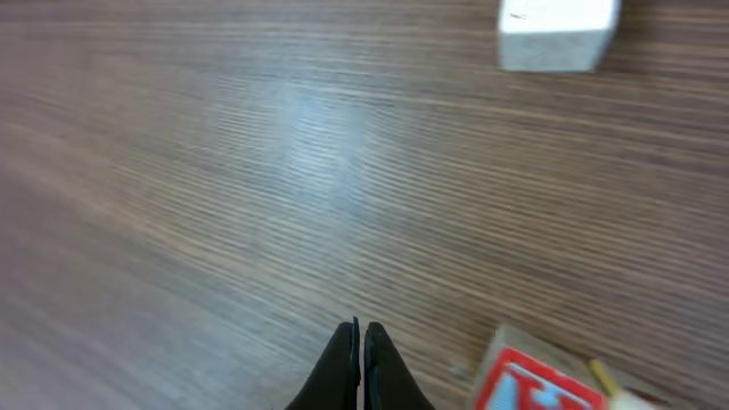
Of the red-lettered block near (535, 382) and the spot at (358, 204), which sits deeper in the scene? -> spot at (358, 204)
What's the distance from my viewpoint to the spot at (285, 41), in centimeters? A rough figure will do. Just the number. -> 18
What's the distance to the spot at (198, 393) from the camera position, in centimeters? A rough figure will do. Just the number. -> 18
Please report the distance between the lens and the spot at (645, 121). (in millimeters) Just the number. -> 123
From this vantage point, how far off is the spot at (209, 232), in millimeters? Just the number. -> 189
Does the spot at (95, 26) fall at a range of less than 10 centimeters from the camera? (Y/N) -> N
